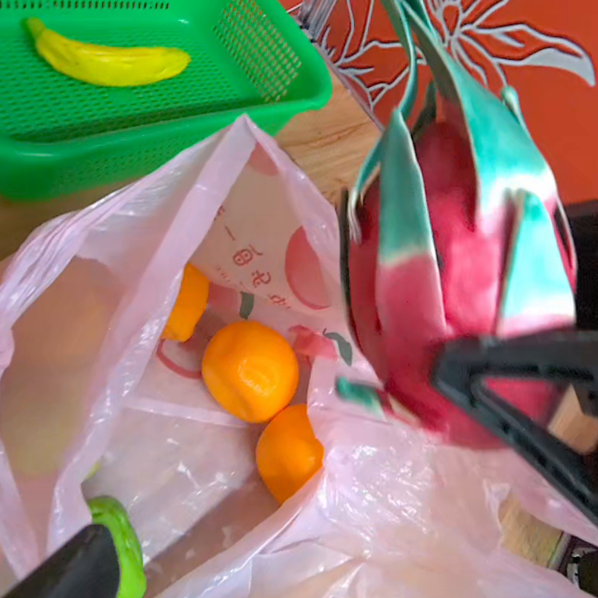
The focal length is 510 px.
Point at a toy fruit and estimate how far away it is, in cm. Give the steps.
Position in the image: (252, 372)
Edge pixels: (214, 334), (285, 405)
Apparent size = √((285 − 214)² + (405 − 334)²) = 100 px
Real size ≈ 7.4 cm
Depth = focal length × real size / apparent size = 510 × 7.4 / 100 = 37.7 cm
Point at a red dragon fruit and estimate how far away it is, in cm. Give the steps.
Position in the image: (453, 223)
Edge pixels: (350, 189), (555, 183)
Apparent size = √((555 − 350)² + (189 − 183)²) = 205 px
Real size ≈ 7.1 cm
Depth = focal length × real size / apparent size = 510 × 7.1 / 205 = 17.7 cm
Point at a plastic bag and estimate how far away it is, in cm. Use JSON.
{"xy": [307, 595], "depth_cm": 32.5}
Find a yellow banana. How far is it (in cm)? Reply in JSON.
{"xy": [105, 65], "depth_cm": 50.4}
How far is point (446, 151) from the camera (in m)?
0.17
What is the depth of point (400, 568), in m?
0.33
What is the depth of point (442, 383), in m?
0.16
